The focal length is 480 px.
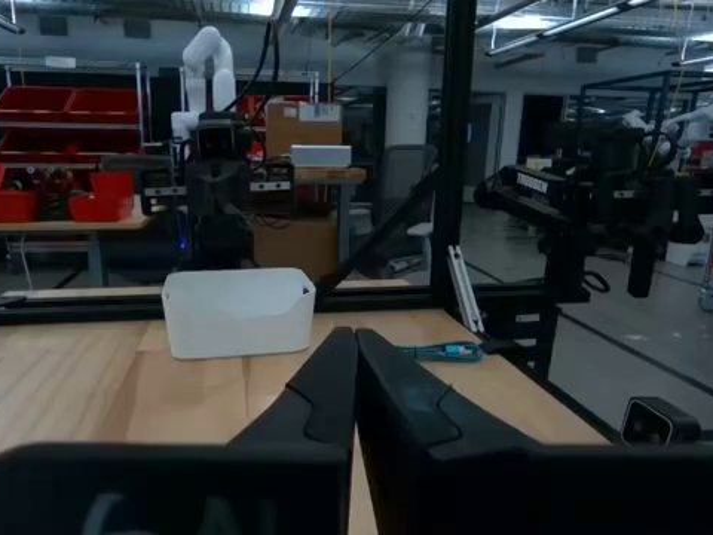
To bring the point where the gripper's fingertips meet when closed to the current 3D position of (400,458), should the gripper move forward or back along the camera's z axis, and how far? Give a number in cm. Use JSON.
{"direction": "back", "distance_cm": 3.7}

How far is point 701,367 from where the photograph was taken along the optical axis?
275.5 centimetres

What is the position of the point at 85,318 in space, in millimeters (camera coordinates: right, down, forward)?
(-417, 79, 702)

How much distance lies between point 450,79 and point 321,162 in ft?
5.341

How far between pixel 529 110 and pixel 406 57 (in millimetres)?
1418

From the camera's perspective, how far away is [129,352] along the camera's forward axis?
60.6cm

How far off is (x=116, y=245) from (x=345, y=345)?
2792mm

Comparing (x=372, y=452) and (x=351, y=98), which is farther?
(x=351, y=98)

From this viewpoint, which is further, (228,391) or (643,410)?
(228,391)

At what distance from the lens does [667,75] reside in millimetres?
5204

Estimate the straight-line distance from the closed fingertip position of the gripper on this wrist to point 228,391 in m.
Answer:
0.449

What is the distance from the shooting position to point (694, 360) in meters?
2.861

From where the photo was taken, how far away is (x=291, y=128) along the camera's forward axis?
8.431ft

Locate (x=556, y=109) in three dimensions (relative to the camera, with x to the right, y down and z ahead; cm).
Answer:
(211.9, -169.1, 532.1)

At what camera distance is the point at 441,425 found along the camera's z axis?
0.213ft

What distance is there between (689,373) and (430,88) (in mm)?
3595

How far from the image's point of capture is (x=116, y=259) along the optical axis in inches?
101.52

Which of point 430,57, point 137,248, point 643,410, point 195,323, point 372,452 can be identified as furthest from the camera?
point 430,57

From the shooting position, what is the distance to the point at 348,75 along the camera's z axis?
5.016 meters

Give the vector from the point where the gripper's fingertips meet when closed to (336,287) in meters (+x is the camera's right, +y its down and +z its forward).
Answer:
(-0.036, 0.013, 0.691)

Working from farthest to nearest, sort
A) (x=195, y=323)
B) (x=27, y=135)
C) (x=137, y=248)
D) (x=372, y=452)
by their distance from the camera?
(x=27, y=135) > (x=137, y=248) > (x=195, y=323) > (x=372, y=452)

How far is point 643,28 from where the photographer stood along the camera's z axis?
16.755 feet

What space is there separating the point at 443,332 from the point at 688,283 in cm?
470.5

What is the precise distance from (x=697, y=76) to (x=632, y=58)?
638 millimetres

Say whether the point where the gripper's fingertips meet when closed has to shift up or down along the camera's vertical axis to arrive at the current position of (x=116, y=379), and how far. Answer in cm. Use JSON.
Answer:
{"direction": "down", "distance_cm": 11.0}

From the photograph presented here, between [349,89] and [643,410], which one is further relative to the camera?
[349,89]

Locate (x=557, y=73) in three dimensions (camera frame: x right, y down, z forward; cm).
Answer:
(211.9, -205.6, 527.8)
